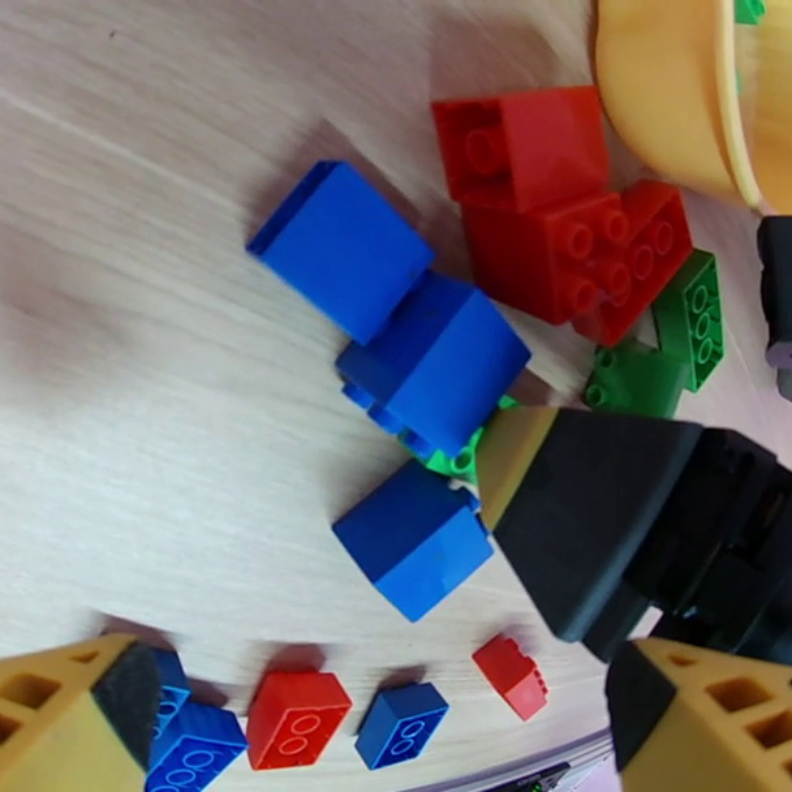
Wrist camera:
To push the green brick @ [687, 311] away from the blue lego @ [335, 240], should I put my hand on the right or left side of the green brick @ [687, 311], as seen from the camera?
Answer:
left
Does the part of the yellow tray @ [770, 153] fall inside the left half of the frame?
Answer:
no
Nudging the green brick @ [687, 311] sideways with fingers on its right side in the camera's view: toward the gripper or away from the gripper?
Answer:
toward the gripper
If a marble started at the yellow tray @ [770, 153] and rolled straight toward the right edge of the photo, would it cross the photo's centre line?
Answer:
no
